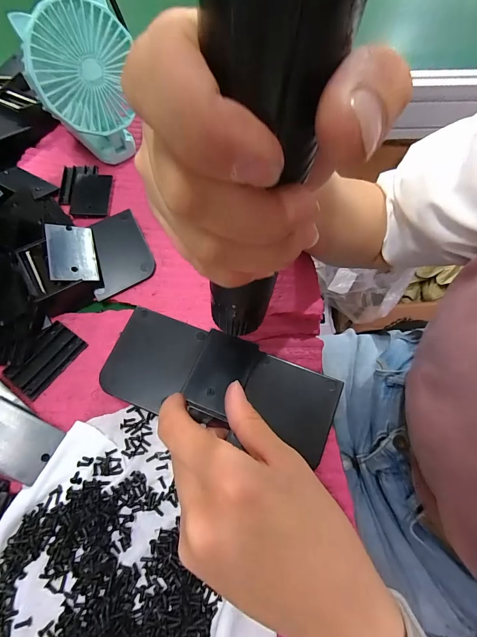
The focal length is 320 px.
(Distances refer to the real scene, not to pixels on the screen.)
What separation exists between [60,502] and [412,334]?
42.5 cm

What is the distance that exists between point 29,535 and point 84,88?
0.350 metres

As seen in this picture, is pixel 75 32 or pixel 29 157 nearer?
pixel 75 32

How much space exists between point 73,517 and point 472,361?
0.285 m

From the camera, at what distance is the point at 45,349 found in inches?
9.66

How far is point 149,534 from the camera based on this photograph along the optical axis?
0.643 feet

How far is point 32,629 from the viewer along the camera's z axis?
0.573ft

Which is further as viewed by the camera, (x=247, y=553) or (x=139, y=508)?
(x=139, y=508)

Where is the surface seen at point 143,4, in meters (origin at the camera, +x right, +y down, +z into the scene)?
(-0.284, -0.931, 0.914)

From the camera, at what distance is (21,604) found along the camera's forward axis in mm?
179

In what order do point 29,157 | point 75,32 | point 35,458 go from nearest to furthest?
point 35,458 < point 75,32 < point 29,157

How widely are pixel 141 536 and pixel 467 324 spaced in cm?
26.4

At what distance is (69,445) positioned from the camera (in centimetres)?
21.4

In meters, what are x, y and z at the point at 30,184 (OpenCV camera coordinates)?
(-0.210, -0.135, 0.310)

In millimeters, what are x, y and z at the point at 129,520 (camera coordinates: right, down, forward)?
(-68, 125, 199)

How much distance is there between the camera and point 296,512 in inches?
5.52

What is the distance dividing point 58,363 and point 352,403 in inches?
14.09

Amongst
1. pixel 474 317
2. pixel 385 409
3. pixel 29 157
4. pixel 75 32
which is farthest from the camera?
pixel 385 409

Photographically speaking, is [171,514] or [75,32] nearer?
[171,514]

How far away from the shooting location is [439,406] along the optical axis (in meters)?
0.275

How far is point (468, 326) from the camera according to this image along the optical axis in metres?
0.238

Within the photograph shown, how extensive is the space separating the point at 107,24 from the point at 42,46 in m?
0.064

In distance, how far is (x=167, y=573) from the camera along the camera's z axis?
0.617ft
